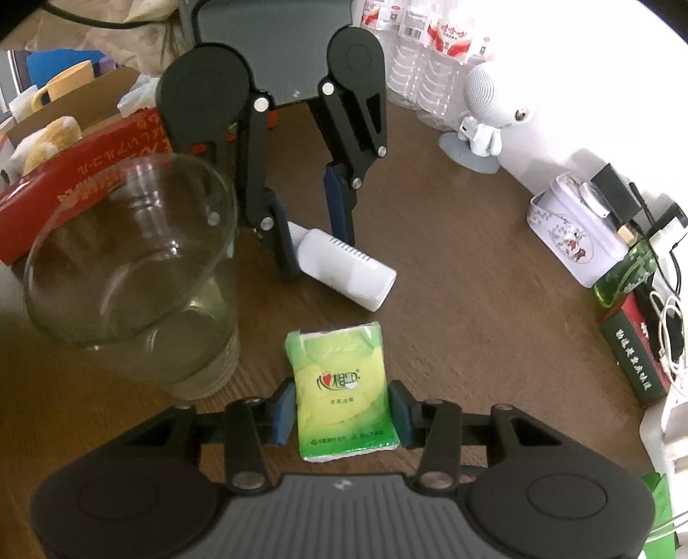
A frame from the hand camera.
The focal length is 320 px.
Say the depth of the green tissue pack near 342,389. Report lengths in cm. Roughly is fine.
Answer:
Depth: 14 centimeters.
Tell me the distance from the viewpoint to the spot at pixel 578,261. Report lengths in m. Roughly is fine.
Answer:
Roughly 0.25 meters.
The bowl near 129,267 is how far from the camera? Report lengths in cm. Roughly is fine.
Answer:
I'd estimate 13 centimeters.
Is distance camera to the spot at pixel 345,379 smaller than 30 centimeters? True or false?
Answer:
True.
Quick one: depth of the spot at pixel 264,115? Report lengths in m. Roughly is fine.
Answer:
It's roughly 0.13 meters from the lens.
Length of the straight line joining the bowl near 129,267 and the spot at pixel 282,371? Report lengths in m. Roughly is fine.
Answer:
That's roughly 0.10 meters.
